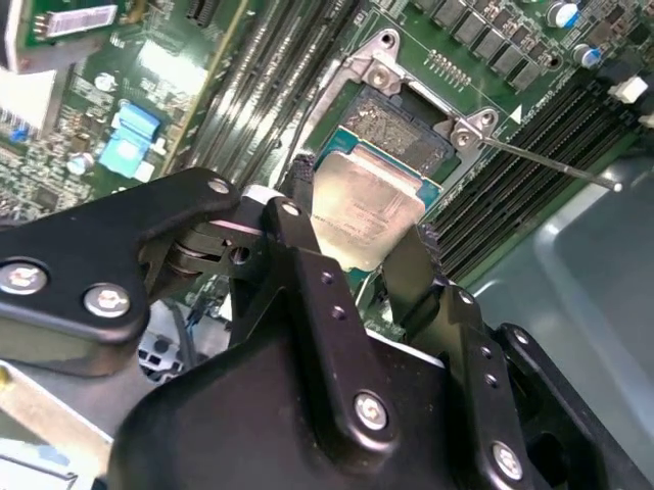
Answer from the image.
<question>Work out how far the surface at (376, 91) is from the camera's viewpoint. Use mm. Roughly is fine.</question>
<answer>171 millimetres</answer>
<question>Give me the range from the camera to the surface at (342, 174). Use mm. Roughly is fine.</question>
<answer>139 millimetres</answer>
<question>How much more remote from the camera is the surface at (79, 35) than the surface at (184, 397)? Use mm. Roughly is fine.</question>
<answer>69 millimetres</answer>
